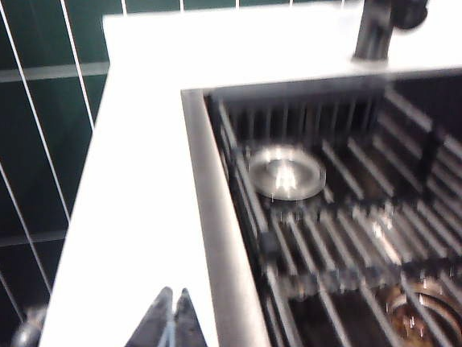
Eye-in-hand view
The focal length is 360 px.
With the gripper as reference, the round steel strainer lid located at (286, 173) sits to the right.
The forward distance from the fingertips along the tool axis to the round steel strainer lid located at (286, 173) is 254 mm.
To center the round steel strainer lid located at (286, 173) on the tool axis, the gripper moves 83 mm to the right and 119 mm down.
